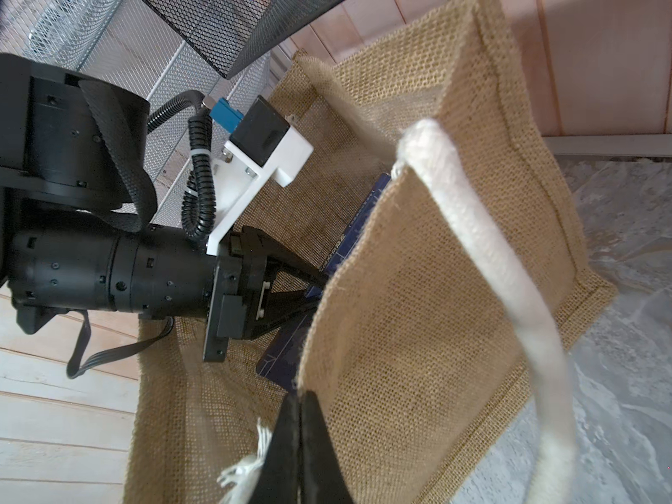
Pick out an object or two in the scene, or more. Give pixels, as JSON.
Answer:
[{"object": "white rope handle", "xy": [481, 261]}]

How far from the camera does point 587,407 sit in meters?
0.22

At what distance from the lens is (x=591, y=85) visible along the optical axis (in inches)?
11.08

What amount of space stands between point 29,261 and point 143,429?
96 millimetres

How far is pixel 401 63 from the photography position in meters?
0.14

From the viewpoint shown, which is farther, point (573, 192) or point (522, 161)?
point (573, 192)

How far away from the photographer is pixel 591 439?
0.697 feet

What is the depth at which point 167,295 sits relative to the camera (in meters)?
0.15

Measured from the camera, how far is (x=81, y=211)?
0.441ft

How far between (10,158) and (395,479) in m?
0.25

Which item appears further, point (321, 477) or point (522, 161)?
point (522, 161)

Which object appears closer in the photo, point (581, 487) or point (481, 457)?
point (581, 487)

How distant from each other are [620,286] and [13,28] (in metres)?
0.60

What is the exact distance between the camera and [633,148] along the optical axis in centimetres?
27.5

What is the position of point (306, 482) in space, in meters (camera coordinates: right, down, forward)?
(-0.007, 0.047, 0.062)

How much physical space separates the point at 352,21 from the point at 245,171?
1.004 ft

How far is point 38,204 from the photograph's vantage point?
124mm

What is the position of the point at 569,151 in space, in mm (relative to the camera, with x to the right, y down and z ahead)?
(224, -91, 304)
